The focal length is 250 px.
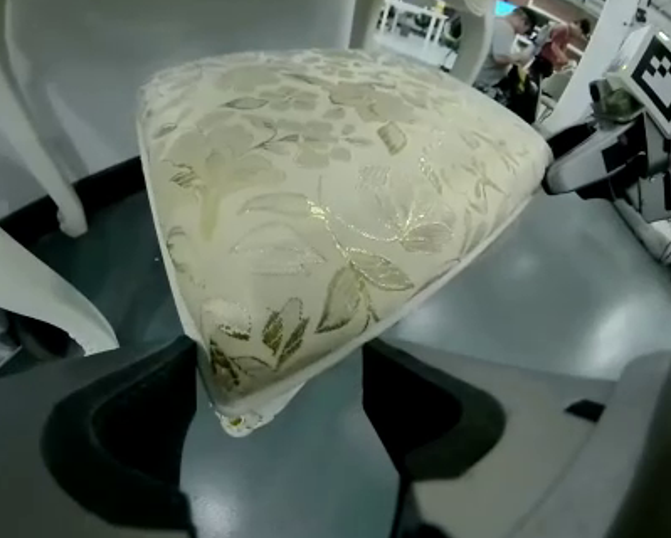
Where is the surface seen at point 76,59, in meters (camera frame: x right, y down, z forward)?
(-0.468, -0.373, 0.206)

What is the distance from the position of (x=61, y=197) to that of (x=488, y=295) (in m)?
1.053

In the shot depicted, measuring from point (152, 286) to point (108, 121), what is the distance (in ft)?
1.281

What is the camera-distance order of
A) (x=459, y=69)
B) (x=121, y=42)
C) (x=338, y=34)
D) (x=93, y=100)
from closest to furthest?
(x=121, y=42), (x=93, y=100), (x=459, y=69), (x=338, y=34)

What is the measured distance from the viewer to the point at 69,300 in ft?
0.674

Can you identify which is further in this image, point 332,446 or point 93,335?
point 332,446

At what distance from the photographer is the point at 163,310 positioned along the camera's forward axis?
430 mm

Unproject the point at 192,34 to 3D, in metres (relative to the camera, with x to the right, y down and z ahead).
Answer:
(-0.290, -0.503, 0.338)

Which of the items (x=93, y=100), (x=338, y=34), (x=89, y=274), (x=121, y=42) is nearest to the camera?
(x=121, y=42)

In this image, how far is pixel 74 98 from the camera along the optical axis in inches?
10.09

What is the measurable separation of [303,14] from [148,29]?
43.0 centimetres

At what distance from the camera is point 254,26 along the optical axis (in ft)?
1.377

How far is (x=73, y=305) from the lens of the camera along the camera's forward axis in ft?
0.691

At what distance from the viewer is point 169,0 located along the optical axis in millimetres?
246

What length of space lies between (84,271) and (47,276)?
13.05 inches

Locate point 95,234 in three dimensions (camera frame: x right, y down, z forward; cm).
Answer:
(-57.5, -5.7, 43.9)

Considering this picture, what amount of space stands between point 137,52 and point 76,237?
0.467 m

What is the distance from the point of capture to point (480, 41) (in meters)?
0.416

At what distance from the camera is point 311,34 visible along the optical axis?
0.549 metres

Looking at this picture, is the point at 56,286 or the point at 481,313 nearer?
the point at 56,286

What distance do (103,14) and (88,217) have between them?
0.490 meters

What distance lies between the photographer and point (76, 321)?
22.1 cm
